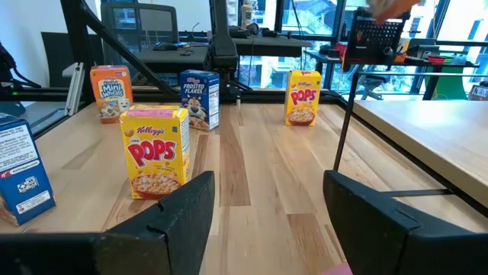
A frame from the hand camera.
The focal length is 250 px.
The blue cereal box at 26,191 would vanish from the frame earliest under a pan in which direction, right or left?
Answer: right
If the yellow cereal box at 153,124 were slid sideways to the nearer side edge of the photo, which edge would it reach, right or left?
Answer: left
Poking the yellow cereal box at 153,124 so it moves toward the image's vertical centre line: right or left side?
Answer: left
